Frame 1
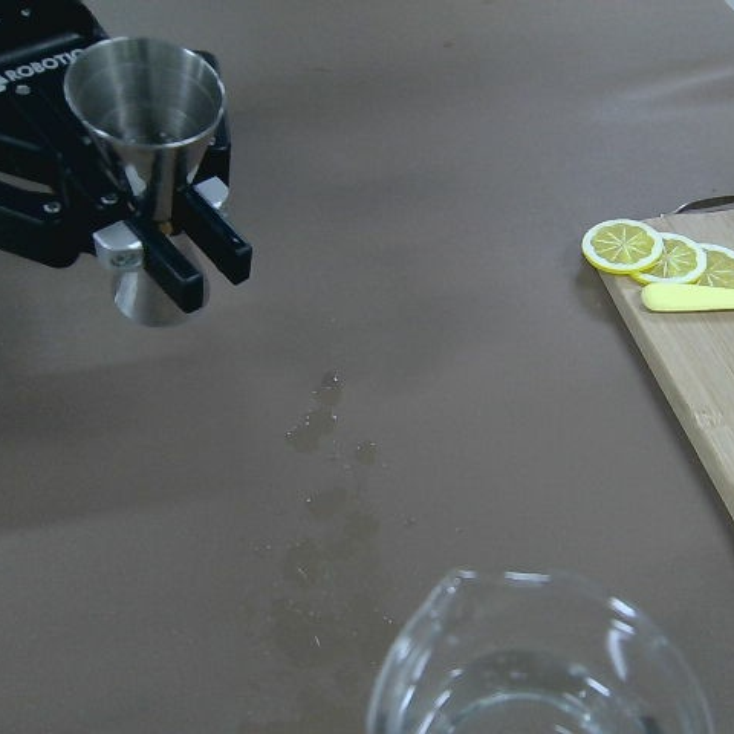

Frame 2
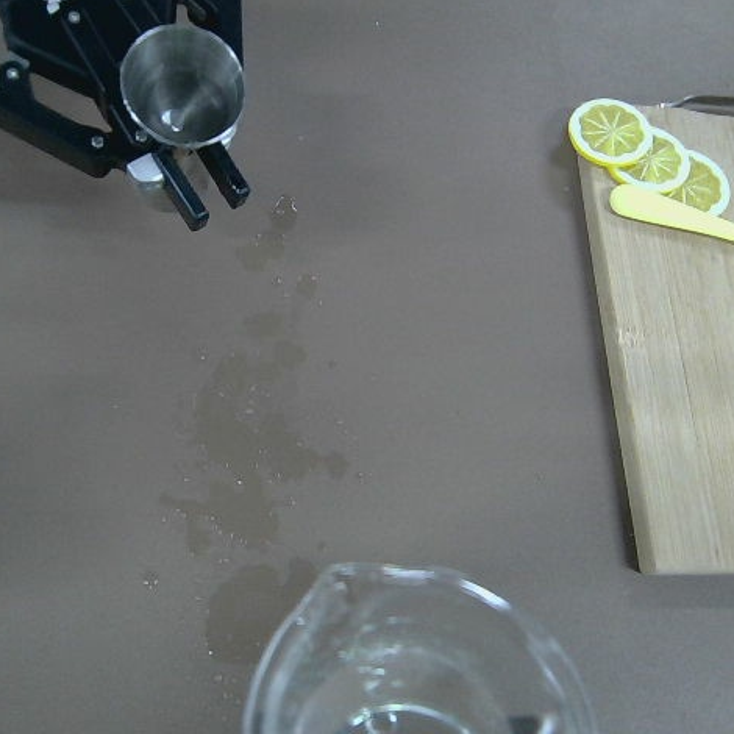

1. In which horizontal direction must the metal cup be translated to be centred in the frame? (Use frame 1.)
Right.
